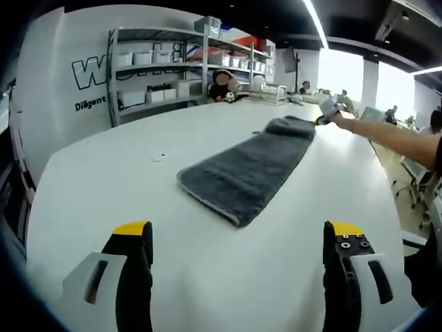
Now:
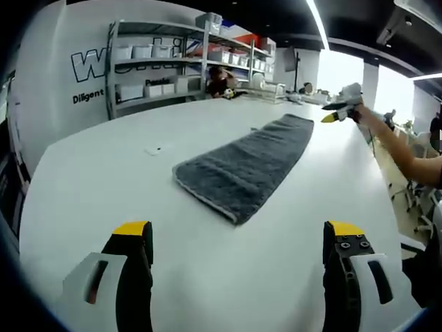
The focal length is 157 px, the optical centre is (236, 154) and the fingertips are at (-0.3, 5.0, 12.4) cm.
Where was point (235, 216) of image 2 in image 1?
[238, 218]
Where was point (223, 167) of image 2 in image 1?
[225, 171]
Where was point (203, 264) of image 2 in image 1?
[207, 264]
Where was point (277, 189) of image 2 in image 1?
[278, 191]
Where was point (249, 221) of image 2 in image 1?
[252, 223]
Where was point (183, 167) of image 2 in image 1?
[187, 172]
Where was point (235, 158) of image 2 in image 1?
[237, 162]
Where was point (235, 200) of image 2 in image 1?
[237, 203]
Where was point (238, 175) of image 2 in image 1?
[240, 178]
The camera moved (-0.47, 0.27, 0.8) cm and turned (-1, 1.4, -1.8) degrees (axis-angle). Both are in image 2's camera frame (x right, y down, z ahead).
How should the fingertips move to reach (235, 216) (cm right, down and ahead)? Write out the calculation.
Match in image 1: (238, 218)
Lens distortion: small
With the camera's turn undone = (238, 218) rotated by (1, -1.4, 1.8) degrees = (232, 215)
Disparity in x = 232 - 235 = -3 px, too small to triangulate
Estimated depth ≈ 20.4 cm
Right of the camera ≈ -0.1 cm
Down from the camera ≈ 8.4 cm
From the fingertips = (right, down, depth) - fingertips = (-0.1, 8.4, 20.4) - (-0.3, 5.0, 12.4) = (0.2, 3.4, 8.0) cm
If I closed now, would that point be between the fingertips? no
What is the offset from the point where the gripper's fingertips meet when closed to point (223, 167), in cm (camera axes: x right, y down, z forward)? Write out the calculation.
Match in image 1: (225, 171)
Lens distortion: small
With the camera's turn undone = (225, 171) rotated by (1, -1.4, 1.8) degrees = (221, 168)
Disparity in x = 221 - 223 = -2 px, too small to triangulate
Estimated depth ≈ 31.5 cm
Right of the camera = (x - centre x) * depth / focal length = (223 - 236) * 31.5 / 157 = -2.6 cm
Down from the camera = (y - centre y) * depth / focal length = (167 - 154) * 31.5 / 157 = 2.6 cm
From the fingertips = (right, down, depth) - fingertips = (-2.6, 2.6, 31.5) - (-0.3, 5.0, 12.4) = (-2.3, -2.4, 19.1) cm
If I closed now, would that point be between the fingertips? no
